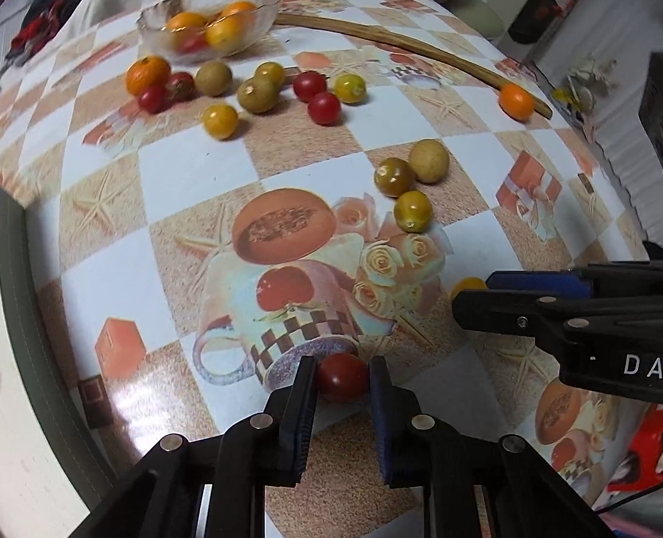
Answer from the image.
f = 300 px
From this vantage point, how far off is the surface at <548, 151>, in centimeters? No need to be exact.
22 cm.
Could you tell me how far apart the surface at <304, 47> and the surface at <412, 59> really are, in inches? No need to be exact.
4 in.
